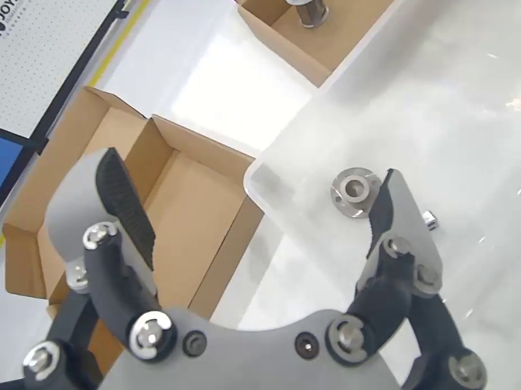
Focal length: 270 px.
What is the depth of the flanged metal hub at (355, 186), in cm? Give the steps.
Real size: about 5.4 cm
Edge pixels: (342, 214), (364, 168)
Size in pixels = sqrt((364 - 342)^2 + (214 - 168)^2) = 51 px
Distance = focal length * real size / size in pixels = 270 * 5.4 / 51 = 28.6 cm
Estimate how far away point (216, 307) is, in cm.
33.6
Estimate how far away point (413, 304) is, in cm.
7.9
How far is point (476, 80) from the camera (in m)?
0.272
